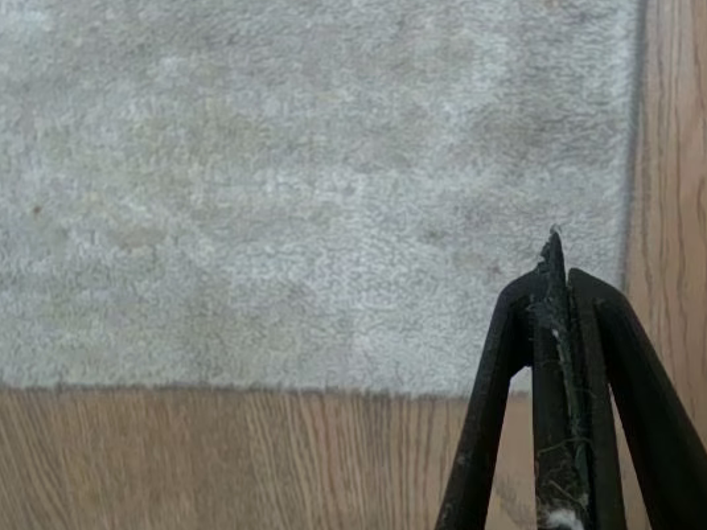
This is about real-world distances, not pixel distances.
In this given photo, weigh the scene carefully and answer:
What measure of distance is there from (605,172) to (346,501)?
0.870 ft

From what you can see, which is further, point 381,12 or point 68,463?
point 68,463

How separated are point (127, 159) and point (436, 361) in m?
0.20

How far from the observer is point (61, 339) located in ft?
1.79

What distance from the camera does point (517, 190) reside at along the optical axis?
1.507 feet

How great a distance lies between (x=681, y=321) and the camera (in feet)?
1.59

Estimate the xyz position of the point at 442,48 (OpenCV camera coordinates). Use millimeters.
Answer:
(48, -112, 455)

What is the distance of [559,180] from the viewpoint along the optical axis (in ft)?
1.50

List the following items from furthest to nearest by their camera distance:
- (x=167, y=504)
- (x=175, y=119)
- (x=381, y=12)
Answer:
(x=167, y=504)
(x=175, y=119)
(x=381, y=12)

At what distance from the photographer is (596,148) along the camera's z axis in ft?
1.48

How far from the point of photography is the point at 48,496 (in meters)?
0.59

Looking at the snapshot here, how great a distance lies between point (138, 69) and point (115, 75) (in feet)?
0.04

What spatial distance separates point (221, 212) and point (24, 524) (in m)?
0.27

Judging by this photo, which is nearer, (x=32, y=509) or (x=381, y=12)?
(x=381, y=12)

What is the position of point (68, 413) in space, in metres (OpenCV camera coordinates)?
(-0.177, 0.095, 0.567)

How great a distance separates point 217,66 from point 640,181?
0.782 ft

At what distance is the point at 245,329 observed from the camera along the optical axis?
1.694 ft

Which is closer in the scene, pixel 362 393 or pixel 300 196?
pixel 300 196

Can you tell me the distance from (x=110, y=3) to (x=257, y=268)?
15.7 cm

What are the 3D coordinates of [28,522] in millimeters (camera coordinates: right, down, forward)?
(-214, 174, 597)

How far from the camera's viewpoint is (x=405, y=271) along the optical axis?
0.48 m

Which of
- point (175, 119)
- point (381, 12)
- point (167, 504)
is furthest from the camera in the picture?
point (167, 504)

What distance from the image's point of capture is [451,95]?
458mm
